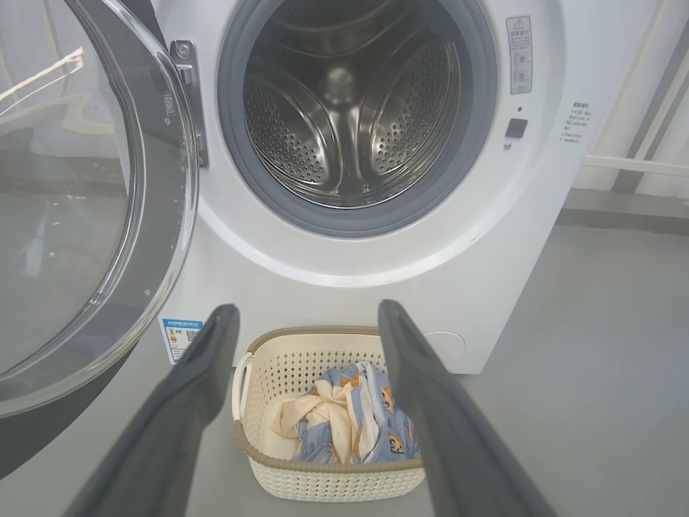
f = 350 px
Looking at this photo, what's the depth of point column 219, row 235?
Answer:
Maybe 46.0 cm.
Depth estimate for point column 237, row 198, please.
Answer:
I'd say 45.1 cm.
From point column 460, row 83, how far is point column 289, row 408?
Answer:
My estimate is 49.5 cm.
